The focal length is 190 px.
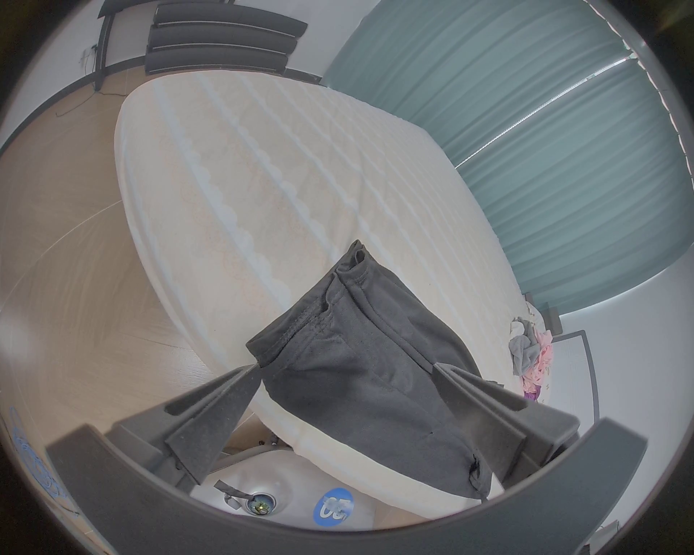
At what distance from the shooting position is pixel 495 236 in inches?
40.12

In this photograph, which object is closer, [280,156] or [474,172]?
[280,156]

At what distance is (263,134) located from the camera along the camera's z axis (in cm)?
20.4

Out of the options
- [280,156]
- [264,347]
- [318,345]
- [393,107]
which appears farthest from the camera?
[393,107]

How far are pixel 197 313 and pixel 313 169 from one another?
0.219m

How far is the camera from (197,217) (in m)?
0.137

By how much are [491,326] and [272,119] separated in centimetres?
67.2

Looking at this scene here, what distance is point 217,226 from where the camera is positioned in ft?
0.473

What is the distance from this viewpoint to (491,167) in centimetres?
107.2

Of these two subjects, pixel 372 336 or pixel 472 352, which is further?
pixel 472 352

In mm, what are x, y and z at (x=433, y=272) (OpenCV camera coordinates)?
(157, -9, 319)

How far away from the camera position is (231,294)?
13.9 cm

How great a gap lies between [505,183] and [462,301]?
143.3cm

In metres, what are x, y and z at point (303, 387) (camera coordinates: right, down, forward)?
(-0.037, 0.096, 0.149)

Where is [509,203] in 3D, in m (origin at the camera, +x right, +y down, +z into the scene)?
(1.283, -0.581, 1.120)

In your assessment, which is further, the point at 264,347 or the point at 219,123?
the point at 219,123

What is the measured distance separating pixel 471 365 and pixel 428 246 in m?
0.229

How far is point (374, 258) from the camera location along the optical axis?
0.786ft

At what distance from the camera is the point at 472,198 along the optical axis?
37.10 inches

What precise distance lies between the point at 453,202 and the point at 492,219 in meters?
1.080

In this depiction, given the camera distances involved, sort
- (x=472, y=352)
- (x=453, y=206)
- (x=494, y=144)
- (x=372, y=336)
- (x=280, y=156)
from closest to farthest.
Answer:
1. (x=372, y=336)
2. (x=280, y=156)
3. (x=472, y=352)
4. (x=453, y=206)
5. (x=494, y=144)

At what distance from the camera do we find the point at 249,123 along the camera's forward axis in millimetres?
197

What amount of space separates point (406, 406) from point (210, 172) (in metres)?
0.322
